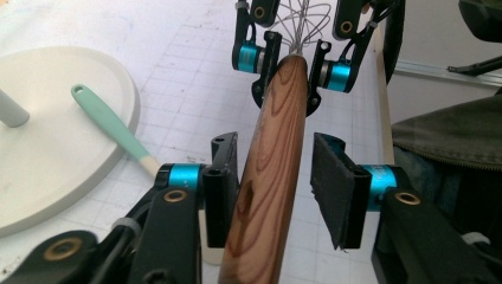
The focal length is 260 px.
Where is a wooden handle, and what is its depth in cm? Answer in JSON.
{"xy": [255, 245], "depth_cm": 6.8}
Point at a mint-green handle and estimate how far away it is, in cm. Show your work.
Position in the image: (95, 107)
Edges: (102, 129), (116, 115)
Apparent span = √((116 − 102)² + (129 − 115)²) = 20 px
Physical span ≈ 1.7 cm
Depth = focal length × physical span ÷ apparent span = 260 × 1.7 ÷ 20 = 22.1 cm
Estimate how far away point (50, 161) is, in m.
0.209
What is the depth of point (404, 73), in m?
1.199
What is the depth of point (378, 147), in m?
0.229
